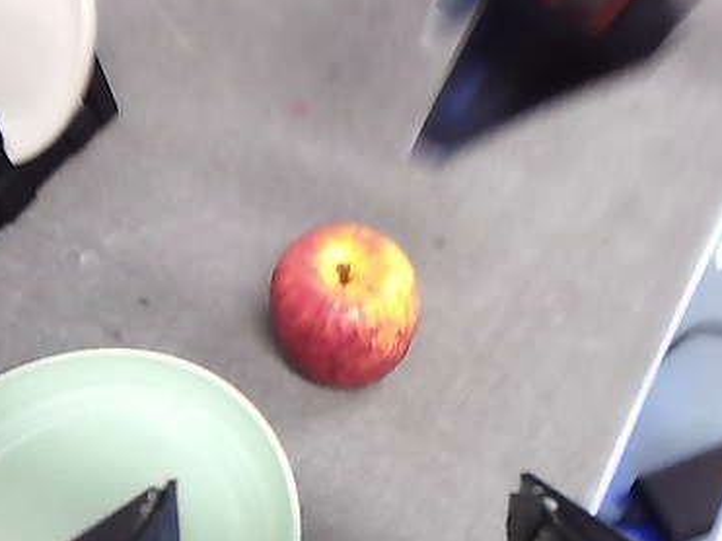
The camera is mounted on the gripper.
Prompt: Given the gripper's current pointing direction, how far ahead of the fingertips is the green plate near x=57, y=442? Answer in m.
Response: Roughly 0.274 m.

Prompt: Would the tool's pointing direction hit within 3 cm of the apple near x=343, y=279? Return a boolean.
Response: false

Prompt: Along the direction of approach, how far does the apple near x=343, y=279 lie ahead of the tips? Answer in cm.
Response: Still 27.4 cm.

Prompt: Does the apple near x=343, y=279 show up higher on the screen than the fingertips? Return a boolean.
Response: True.

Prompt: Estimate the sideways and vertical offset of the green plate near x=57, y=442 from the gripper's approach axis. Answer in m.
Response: The in-plane displacement from the gripper axis to the green plate near x=57, y=442 amounts to 0.143 m to the left and 0.134 m down.

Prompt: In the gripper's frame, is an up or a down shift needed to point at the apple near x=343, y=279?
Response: In the gripper frame, pointing straight at the apple near x=343, y=279 requires the gripper to move down.

